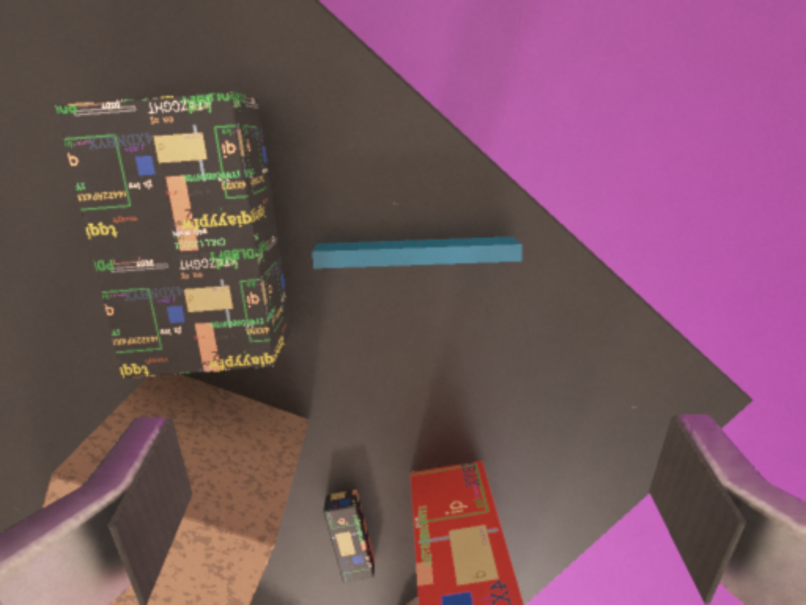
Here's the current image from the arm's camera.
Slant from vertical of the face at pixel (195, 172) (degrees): 90
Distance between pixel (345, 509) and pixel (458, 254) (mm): 184
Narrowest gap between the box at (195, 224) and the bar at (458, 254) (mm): 22
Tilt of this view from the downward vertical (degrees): 17
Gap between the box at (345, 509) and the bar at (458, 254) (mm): 161
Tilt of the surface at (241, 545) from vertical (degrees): 89
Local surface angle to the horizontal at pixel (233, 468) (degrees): 90
